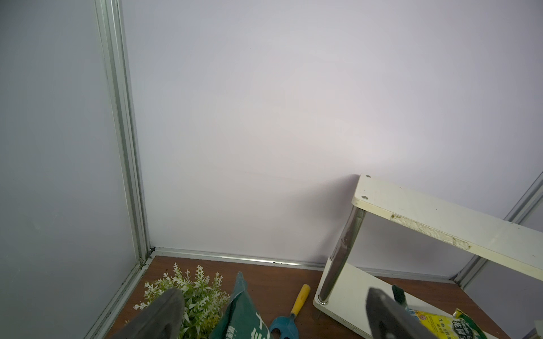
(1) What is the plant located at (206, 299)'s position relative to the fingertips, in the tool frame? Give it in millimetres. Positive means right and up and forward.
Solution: (-100, -201, 123)
